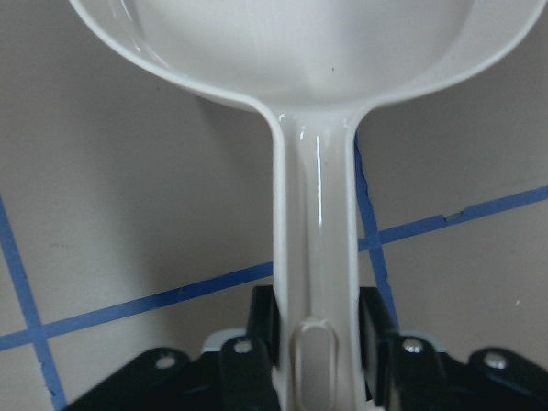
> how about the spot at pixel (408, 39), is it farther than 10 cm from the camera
yes
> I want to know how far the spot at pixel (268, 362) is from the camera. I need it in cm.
10.2
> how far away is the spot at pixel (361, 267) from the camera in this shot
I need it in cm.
29.4
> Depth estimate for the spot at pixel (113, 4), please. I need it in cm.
19.7
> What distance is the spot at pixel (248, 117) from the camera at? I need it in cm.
28.0
